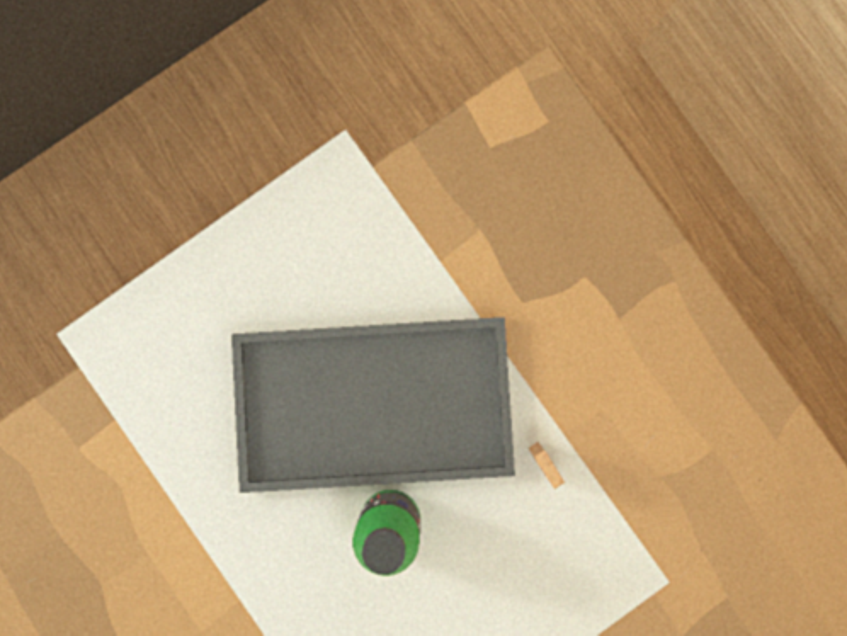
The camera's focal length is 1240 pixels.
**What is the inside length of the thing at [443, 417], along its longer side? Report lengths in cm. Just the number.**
20

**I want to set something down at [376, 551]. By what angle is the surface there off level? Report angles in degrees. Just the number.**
0

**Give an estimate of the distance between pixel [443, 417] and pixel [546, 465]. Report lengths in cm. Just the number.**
10

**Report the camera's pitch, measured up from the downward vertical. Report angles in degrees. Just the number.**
1

